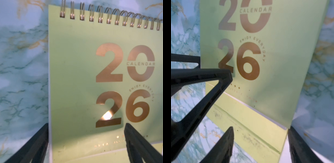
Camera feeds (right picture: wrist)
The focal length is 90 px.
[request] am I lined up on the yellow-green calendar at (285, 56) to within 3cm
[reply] No.
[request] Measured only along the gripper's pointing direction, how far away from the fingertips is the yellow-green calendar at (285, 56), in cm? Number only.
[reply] 2.0
